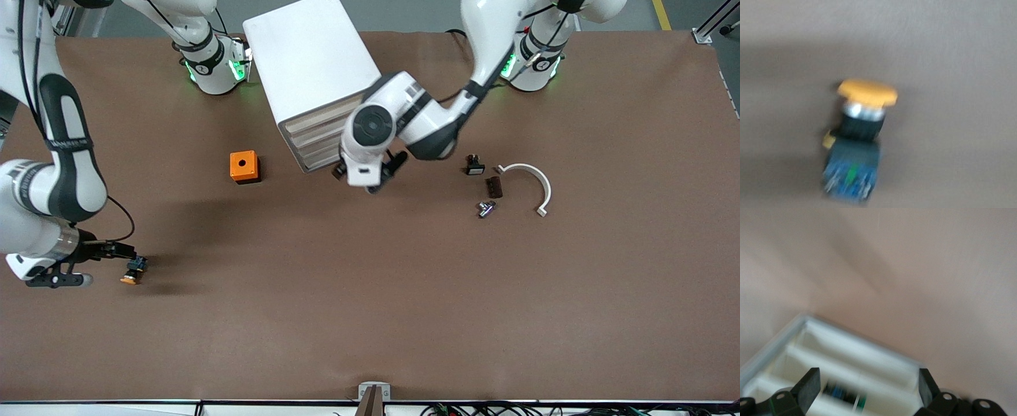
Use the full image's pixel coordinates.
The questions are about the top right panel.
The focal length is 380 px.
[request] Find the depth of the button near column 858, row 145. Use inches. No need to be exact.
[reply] around 10 in
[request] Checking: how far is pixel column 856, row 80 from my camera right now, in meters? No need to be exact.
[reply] around 0.27 m
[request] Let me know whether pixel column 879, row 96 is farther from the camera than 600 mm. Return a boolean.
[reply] false
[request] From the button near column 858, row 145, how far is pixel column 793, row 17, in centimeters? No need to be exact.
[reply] around 10 cm
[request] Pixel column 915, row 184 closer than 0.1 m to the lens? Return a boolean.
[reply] false
